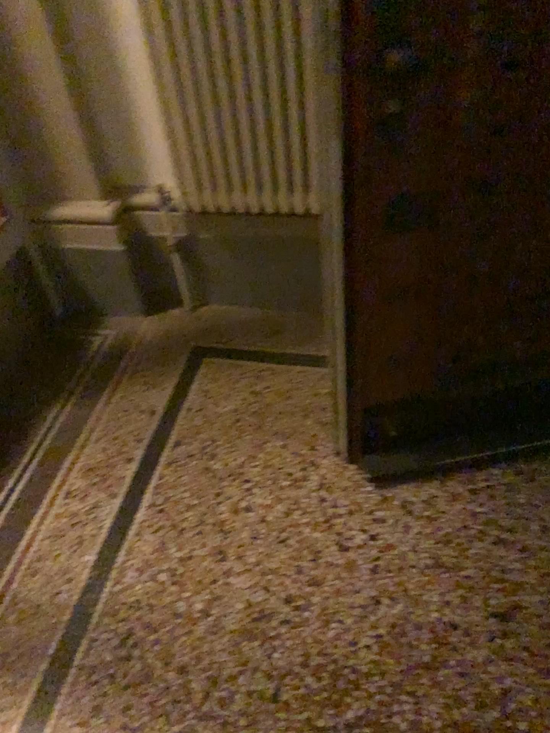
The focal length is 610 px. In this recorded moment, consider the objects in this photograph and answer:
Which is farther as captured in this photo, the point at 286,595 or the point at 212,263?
the point at 212,263

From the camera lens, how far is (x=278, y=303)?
213cm

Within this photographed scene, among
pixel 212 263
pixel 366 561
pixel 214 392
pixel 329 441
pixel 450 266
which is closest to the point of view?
pixel 450 266

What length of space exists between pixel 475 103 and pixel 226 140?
87 cm

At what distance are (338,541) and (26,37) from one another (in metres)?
1.56

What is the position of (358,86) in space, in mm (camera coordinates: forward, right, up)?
(951, 132, 426)

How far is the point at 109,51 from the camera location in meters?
1.70

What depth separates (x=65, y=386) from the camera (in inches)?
77.8

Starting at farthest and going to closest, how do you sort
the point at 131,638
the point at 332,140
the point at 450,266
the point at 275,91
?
the point at 275,91 → the point at 131,638 → the point at 450,266 → the point at 332,140

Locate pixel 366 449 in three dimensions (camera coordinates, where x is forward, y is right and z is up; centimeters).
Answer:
(156, 24, -23)

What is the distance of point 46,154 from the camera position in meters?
1.87

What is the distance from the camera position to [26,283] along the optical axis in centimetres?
206

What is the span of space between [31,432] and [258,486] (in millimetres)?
728

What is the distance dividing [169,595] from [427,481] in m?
0.71

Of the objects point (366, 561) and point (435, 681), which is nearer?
point (435, 681)

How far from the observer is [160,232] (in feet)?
6.66

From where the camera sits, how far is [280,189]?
5.88 feet

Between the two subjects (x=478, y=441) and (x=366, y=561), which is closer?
(x=366, y=561)

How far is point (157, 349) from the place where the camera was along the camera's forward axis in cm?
208

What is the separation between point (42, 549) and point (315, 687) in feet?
2.47

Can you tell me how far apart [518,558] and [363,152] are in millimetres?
1000

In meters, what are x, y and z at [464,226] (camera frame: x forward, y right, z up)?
(1.14, 0.36, 0.25)

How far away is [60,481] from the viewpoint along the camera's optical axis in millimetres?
1694
